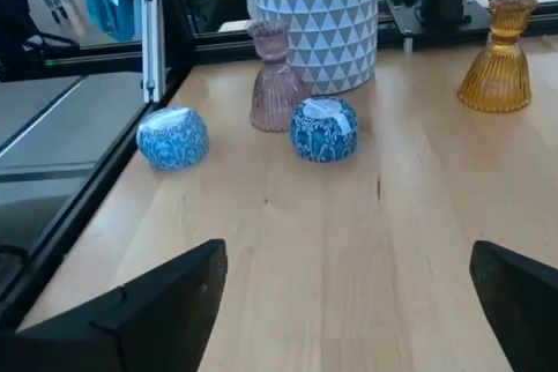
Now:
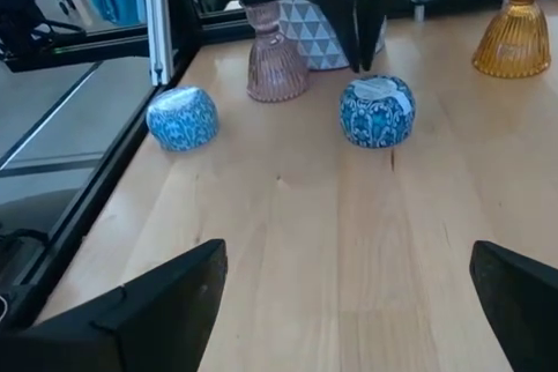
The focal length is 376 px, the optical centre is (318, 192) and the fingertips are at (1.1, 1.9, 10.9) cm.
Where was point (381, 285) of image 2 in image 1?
[365, 313]
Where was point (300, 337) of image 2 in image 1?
[284, 361]
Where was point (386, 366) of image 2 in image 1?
out of view
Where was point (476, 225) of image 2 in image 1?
[458, 254]
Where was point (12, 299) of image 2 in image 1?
out of view
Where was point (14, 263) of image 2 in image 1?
out of view
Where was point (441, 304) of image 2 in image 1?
[423, 333]
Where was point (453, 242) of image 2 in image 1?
[435, 271]
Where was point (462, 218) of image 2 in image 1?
[445, 247]
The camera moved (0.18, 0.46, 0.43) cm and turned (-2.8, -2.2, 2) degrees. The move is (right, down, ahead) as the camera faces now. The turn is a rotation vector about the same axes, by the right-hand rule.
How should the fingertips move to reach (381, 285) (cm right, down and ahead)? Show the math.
In image 1: (365, 313)
Lens distortion: small
With the camera's turn undone = (365, 313) rotated by (2.8, 2.2, -2) degrees = (383, 292)
Parallax in y = 292 − 285 = 7 px, too small to triangulate
Depth by eye ≈ 20.9 cm
Right of the camera = (x − centre x) × depth / focal length = (381 − 318) × 20.9 / 376 = 3.5 cm
Down from the camera = (y − centre y) × depth / focal length = (285 − 192) × 20.9 / 376 = 5.2 cm
Offset = (right, down, depth) − fingertips = (3.5, 5.2, 20.9) − (1.1, 1.9, 10.9) = (2.4, 3.3, 10.0) cm
Would closing now pinch that exact spot? no
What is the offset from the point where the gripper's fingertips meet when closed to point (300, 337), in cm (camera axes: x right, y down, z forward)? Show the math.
In image 1: (284, 361)
Lens distortion: small
With the camera's turn undone = (284, 361) rotated by (2.8, 2.2, -2) degrees = (305, 340)
Parallax in x = 305 − 300 = 5 px, too small to triangulate
Depth by eye ≈ 19.4 cm
Right of the camera = (x − centre x) × depth / focal length = (300 − 318) × 19.4 / 376 = -0.9 cm
Down from the camera = (y − centre y) × depth / focal length = (337 − 192) × 19.4 / 376 = 7.5 cm
Offset = (right, down, depth) − fingertips = (-0.9, 7.5, 19.4) − (1.1, 1.9, 10.9) = (-2.0, 5.6, 8.5) cm
Would closing now pinch that exact spot? no
